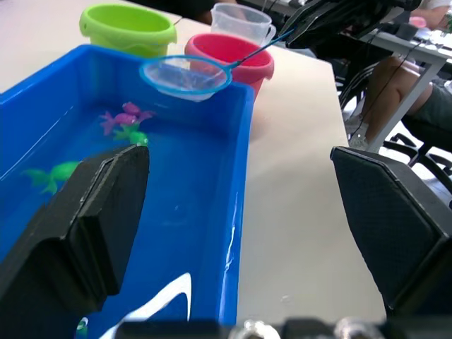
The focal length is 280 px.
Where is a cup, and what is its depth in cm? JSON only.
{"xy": [233, 19], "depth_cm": 45.8}
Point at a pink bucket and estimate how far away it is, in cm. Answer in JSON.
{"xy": [223, 49], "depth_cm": 39.9}
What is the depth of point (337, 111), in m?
0.501
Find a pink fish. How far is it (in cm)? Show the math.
Location: (121, 119)
Edges: (101, 125), (129, 114)
Apparent size = sqrt((129 - 101)**2 + (125 - 114)**2) = 30 px
Real size ~ 3.3 cm
Depth = focal length * real size / apparent size = 280 * 3.3 / 30 = 30.8 cm
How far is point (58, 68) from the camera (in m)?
0.255
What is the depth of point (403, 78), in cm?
113.8
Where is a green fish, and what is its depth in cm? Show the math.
Location: (129, 132)
Edges: (115, 134), (145, 134)
Apparent size = 145 - 115 = 30 px
Real size ~ 3.2 cm
Depth = focal length * real size / apparent size = 280 * 3.2 / 30 = 29.9 cm
